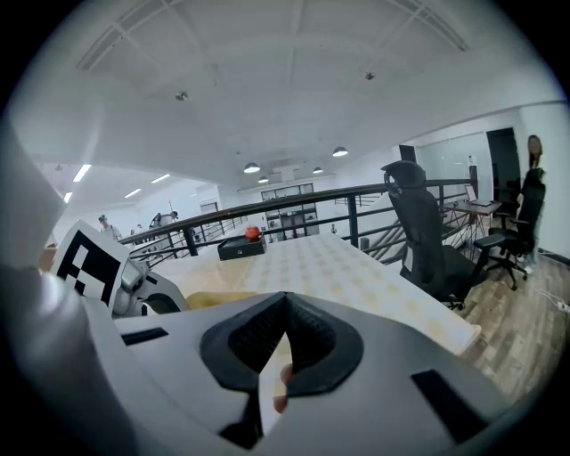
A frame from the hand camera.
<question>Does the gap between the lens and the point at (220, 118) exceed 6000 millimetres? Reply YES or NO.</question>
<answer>NO</answer>
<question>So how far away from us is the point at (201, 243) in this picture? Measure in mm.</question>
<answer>1076 millimetres.</answer>
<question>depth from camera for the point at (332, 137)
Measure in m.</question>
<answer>4.518 metres.</answer>
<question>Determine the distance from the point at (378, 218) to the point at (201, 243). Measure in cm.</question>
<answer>324.3 centimetres</answer>
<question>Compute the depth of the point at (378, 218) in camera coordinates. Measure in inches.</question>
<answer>Somewhere near 104.8 inches.</answer>
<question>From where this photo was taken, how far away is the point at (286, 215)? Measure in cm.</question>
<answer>It's about 786.8 centimetres away.</answer>
